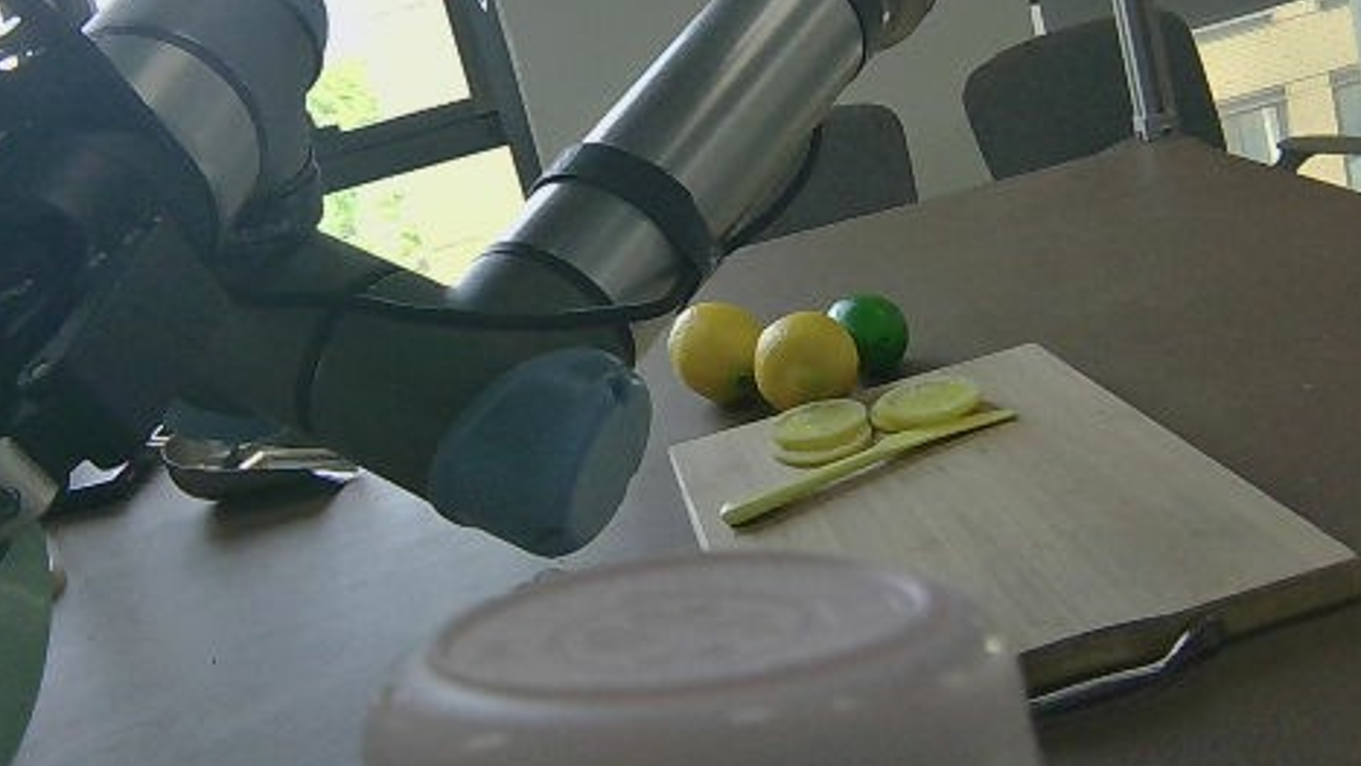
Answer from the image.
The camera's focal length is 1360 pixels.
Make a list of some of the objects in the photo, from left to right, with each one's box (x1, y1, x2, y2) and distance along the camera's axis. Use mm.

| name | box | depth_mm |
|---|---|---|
| yellow lemon | [667, 300, 761, 405] | 927 |
| green vegetable stick | [720, 408, 1017, 527] | 703 |
| yellow lemon | [755, 312, 860, 411] | 847 |
| green vegetable slice | [772, 399, 871, 454] | 781 |
| green lime | [828, 294, 909, 379] | 890 |
| green vegetable slice | [871, 376, 982, 431] | 761 |

